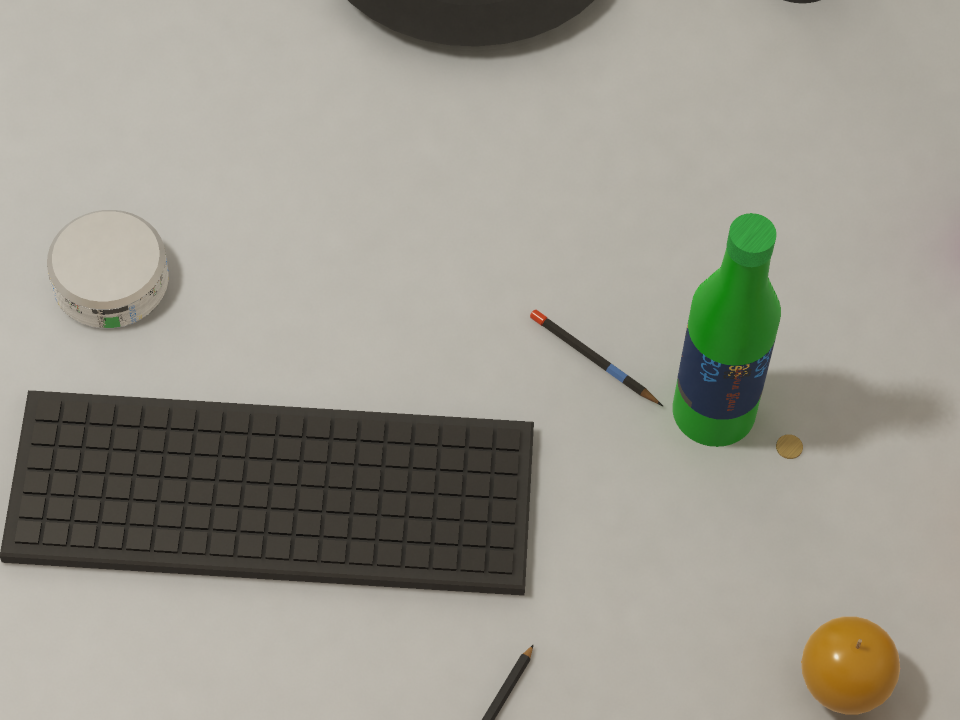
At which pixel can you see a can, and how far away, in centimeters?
[108, 269], 177.5 centimeters

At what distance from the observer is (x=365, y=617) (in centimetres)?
168.1

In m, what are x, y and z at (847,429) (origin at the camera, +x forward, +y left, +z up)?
(1.764, -0.262, -0.049)

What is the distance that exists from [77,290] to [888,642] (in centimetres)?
61.8

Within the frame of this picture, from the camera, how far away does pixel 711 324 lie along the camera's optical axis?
1.631m

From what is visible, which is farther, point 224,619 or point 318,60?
point 318,60

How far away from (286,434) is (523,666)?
0.236 meters

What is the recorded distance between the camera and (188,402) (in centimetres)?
174.6

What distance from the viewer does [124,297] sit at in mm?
1763

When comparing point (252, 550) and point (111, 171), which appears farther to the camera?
point (111, 171)

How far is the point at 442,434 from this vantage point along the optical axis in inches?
68.41

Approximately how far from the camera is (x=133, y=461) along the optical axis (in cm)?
171.8

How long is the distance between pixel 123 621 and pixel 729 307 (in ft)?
1.508

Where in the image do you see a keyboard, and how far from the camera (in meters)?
(271, 493), 1.711 meters

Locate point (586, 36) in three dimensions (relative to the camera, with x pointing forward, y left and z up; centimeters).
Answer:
(193.4, -8.3, 25.3)

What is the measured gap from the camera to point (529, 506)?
5.621 feet

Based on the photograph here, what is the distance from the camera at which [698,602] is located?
169.3 centimetres

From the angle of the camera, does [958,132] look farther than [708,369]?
Yes

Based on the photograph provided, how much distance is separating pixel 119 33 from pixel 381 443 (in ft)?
1.387
